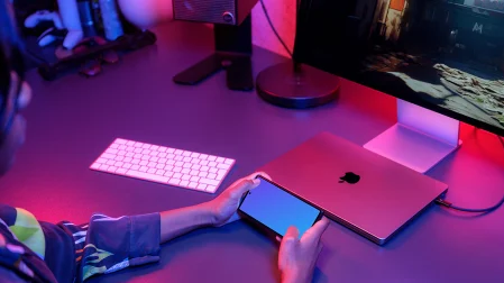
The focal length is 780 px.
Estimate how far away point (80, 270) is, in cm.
129.4
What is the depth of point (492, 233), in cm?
137.5
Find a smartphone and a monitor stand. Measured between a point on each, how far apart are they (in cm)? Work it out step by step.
Smartphone: at (277, 209), depth ≈ 138.0 cm
Monitor stand: at (418, 137), depth ≈ 159.5 cm
Difference in the image plane ≈ 32.0 cm
Depth difference = 159.5 − 138.0 = 21.5 cm
Total distance = √(difference in the image plane² + depth difference²) = √(32.0² + 21.5²) = 38.6 cm
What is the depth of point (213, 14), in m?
1.769
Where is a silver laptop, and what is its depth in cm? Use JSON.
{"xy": [354, 184], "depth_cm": 145.4}
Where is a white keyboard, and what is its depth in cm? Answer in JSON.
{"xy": [164, 165], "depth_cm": 152.9}
